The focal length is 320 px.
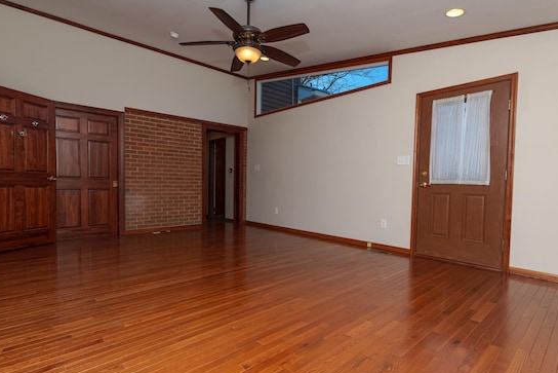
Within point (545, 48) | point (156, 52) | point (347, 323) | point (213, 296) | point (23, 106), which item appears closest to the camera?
point (347, 323)

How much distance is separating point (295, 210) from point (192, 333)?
4.13m

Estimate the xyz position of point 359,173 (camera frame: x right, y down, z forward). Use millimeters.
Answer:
(1264, -204, 5042)

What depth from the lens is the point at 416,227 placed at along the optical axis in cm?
439

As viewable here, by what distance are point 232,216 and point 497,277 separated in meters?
5.41

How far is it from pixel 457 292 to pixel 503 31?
300 centimetres

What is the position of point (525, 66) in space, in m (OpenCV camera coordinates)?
(2.72, -1.32, 3.55)

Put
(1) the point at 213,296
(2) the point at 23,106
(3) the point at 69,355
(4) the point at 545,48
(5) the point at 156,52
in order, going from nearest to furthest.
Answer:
(3) the point at 69,355, (1) the point at 213,296, (4) the point at 545,48, (2) the point at 23,106, (5) the point at 156,52

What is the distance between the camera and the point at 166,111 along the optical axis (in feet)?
19.0

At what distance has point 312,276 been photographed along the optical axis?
130 inches

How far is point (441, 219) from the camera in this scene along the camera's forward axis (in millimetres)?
4156

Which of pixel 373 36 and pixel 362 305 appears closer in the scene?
pixel 362 305

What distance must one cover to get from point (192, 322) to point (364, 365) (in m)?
1.16

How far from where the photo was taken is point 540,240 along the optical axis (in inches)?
135

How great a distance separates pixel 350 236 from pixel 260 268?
209cm

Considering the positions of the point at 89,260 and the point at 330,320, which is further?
the point at 89,260

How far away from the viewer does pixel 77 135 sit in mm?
4954

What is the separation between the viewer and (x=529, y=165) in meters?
3.49

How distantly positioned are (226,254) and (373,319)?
2.36 metres

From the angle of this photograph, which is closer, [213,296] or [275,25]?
[213,296]

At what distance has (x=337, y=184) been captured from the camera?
534 cm

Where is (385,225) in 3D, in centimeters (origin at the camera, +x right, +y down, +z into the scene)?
(157, 58, 472)

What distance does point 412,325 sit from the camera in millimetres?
2198
